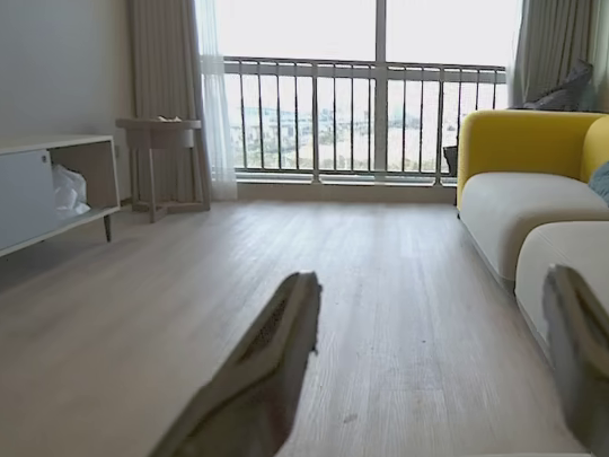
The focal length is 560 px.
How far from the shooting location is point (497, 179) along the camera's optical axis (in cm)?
241.5

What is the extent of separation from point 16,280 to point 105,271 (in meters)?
0.295

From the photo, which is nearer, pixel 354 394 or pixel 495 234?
pixel 354 394

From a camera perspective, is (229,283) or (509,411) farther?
(229,283)

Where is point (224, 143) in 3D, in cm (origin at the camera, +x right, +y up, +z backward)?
(-50.2, 55.3, -385.9)

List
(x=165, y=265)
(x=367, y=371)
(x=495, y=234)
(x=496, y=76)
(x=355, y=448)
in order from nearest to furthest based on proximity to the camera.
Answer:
(x=355, y=448), (x=367, y=371), (x=495, y=234), (x=165, y=265), (x=496, y=76)

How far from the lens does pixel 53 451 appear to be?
1248 mm

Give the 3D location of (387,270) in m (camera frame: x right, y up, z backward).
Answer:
(0.340, -0.176, -2.293)

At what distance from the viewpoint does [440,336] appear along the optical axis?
5.431 ft

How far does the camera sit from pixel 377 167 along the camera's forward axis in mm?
4005

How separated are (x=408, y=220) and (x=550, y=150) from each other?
897 mm

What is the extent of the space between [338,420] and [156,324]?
801 millimetres

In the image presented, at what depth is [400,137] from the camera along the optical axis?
3.977 m

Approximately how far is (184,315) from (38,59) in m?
1.680

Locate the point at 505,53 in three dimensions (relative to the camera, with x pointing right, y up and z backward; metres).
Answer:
(1.393, 1.220, -3.689)

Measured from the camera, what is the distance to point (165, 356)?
64.97 inches

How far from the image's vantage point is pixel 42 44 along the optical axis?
9.575 ft

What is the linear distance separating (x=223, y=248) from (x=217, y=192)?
124.2 cm

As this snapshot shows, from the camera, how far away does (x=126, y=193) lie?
11.711ft

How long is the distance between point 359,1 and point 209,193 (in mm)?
1646

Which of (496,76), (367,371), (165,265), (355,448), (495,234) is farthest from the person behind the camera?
(496,76)

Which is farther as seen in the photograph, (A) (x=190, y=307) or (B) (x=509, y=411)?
(A) (x=190, y=307)

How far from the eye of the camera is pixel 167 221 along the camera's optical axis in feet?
10.983
